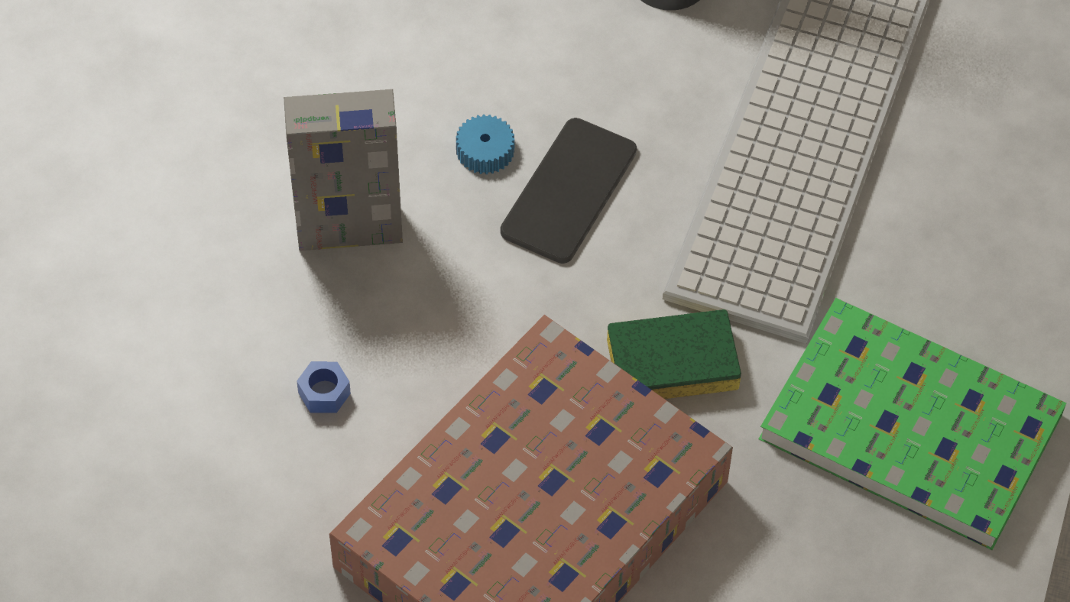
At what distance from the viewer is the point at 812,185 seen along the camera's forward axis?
2.38m

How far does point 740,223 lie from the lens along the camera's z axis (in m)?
2.36

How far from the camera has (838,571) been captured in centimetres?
219.5

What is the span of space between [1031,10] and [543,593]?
0.78 meters

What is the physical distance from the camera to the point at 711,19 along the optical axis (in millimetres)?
2500

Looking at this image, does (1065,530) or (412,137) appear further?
(1065,530)

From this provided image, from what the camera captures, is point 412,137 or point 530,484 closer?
point 530,484

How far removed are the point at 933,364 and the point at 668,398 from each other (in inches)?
8.88

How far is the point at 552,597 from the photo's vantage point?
211.3cm

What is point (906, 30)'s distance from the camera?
247.7 cm

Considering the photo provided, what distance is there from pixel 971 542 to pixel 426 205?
0.56 m

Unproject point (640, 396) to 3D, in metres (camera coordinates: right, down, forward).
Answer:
(0.086, 0.079, 2.212)

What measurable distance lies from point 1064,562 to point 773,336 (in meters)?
0.97

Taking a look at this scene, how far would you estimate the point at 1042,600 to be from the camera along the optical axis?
218.3 cm

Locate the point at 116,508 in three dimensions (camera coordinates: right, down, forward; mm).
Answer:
(-344, 171, 2219)

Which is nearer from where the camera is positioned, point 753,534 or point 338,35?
point 753,534

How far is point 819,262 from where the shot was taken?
2.34 metres
